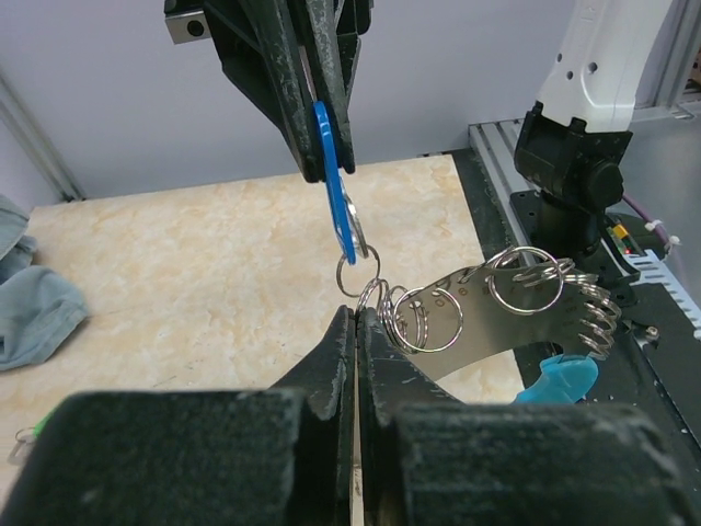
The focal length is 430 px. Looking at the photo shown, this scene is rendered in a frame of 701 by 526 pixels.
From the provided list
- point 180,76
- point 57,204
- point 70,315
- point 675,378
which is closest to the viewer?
point 675,378

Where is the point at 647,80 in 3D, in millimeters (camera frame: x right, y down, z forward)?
(442, -278, 641)

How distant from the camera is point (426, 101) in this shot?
2.237 feet

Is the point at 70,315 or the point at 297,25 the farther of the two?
the point at 70,315

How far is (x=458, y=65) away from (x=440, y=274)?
1.201ft

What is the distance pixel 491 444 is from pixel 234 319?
45.5 centimetres

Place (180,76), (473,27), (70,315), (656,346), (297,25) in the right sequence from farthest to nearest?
(180,76) > (473,27) > (70,315) > (656,346) > (297,25)

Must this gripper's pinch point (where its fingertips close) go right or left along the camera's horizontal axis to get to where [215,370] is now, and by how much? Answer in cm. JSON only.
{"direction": "left", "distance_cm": 13.8}

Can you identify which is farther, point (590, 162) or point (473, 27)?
point (473, 27)

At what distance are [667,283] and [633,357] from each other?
0.102m

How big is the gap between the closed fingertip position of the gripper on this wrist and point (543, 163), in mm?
304

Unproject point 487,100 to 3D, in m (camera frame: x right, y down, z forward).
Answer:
(0.211, -0.262, 0.683)

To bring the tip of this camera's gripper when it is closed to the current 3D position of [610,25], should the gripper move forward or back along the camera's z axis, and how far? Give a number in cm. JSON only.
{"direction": "forward", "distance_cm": 15.9}

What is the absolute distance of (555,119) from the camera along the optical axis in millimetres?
360

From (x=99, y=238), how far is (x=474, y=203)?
1.784 ft

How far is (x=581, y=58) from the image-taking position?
33.0cm

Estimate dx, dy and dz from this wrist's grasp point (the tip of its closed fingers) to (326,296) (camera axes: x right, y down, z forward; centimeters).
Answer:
(-3.3, 1.6, 31.8)

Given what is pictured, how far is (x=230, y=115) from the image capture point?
69.9 cm

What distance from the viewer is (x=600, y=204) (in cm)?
37.6

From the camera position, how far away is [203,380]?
40.8cm

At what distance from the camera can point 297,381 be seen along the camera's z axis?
84 mm

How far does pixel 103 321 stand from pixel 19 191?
0.393 metres

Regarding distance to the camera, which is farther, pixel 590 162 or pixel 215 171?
pixel 215 171

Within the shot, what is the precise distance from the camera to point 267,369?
406mm

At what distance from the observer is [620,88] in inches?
12.99

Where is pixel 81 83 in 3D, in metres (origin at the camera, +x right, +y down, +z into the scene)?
(-0.433, -0.284, 0.666)

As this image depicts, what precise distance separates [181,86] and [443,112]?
0.418 meters
